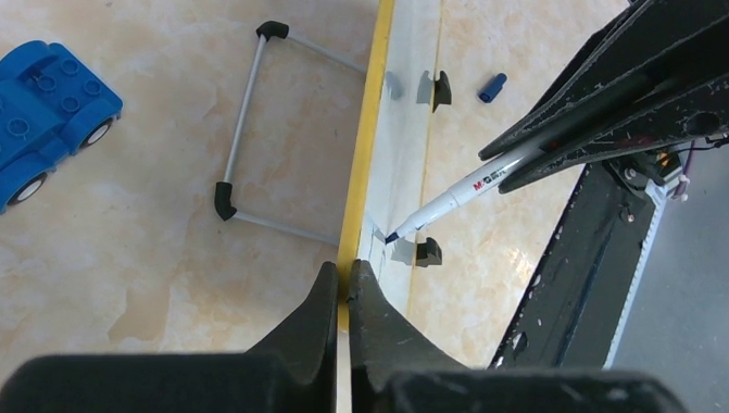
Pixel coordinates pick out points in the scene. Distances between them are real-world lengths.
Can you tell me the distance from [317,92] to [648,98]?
24.9cm

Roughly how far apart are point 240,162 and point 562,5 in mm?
468

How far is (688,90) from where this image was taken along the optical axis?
0.15 metres

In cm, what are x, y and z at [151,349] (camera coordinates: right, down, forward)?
(-12.6, 8.5, 27.1)

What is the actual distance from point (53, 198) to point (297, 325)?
237mm

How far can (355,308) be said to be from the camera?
0.11m

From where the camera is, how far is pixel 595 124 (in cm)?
17.7

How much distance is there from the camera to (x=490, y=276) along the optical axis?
0.43 m

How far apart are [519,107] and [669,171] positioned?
24.8cm

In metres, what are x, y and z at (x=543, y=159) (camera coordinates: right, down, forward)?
(0.072, -0.019, 0.191)

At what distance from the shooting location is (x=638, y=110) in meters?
0.17

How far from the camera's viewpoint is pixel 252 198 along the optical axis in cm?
32.3

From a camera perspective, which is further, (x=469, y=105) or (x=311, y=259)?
(x=469, y=105)

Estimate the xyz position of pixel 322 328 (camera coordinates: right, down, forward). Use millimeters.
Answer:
(-8, 24, 92)

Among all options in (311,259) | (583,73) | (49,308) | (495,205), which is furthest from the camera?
(495,205)

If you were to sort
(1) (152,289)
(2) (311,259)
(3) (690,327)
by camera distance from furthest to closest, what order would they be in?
(3) (690,327) → (2) (311,259) → (1) (152,289)

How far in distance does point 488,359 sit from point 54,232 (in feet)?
1.11

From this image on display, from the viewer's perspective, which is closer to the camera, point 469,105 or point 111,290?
point 111,290

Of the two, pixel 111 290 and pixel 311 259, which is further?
pixel 311 259

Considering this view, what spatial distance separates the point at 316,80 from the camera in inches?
14.55

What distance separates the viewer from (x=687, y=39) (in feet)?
0.48

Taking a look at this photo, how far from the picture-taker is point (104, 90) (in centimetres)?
26.9
